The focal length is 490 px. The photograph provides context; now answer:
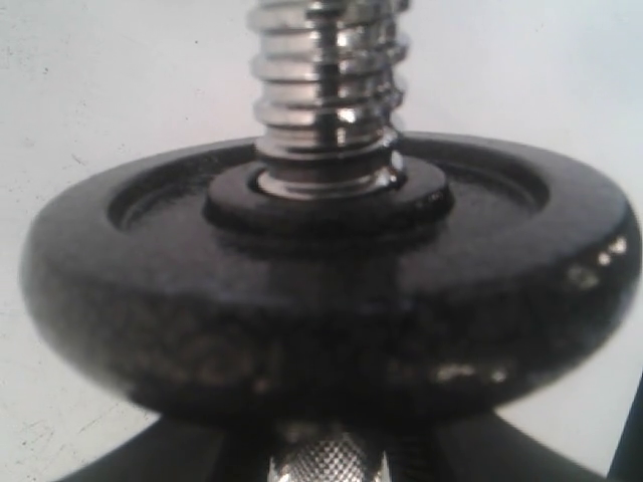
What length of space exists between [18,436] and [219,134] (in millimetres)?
118

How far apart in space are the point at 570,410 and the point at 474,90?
15.7cm

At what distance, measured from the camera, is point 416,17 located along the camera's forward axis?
0.681ft

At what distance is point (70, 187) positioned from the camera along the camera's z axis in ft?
0.501

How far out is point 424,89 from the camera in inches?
8.21

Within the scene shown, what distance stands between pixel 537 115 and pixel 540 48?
0.106ft

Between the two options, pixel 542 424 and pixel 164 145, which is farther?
pixel 542 424

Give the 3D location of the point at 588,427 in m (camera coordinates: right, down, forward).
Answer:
(0.130, 0.101, 0.241)

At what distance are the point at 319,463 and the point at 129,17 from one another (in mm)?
142

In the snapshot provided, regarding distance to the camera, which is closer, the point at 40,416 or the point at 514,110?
the point at 40,416

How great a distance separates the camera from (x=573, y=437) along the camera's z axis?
0.238 metres

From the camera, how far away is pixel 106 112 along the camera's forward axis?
0.157m

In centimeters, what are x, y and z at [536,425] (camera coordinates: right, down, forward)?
(10.0, 9.6, 23.2)

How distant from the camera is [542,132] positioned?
0.238 metres

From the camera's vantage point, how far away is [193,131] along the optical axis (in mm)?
167

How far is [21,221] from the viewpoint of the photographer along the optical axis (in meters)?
0.148
